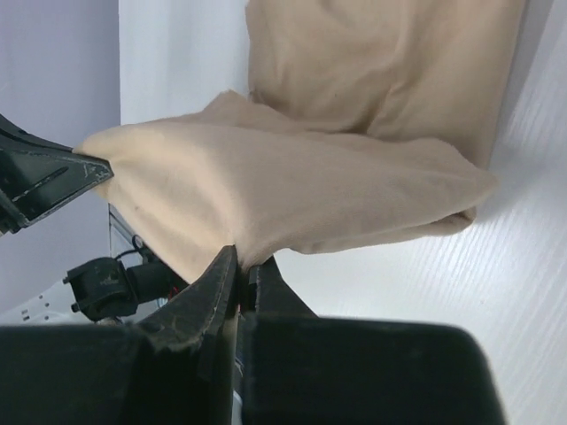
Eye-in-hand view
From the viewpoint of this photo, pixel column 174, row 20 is 49.7cm away.
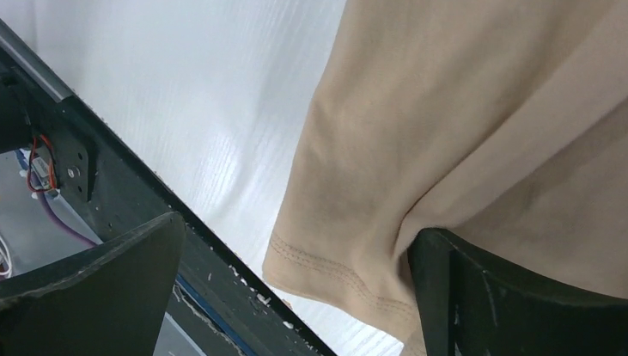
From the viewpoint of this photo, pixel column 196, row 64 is 19.8cm away.
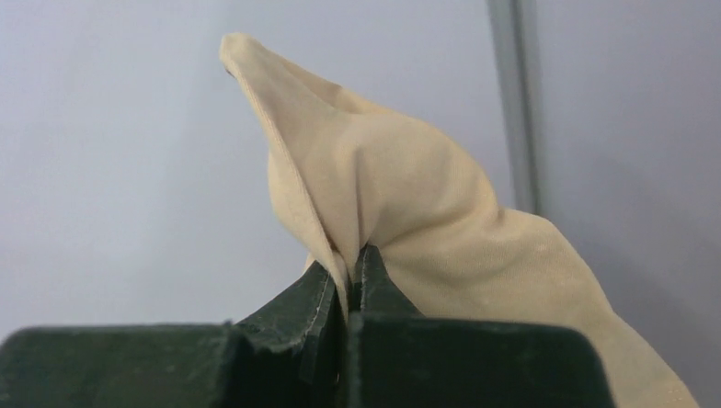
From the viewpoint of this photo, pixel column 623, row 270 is 33.5cm away.
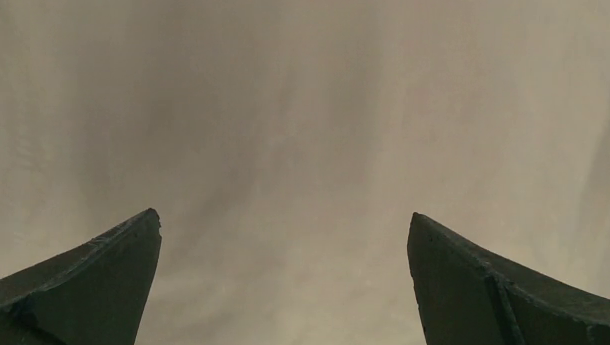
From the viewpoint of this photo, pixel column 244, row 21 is 21.2cm away.
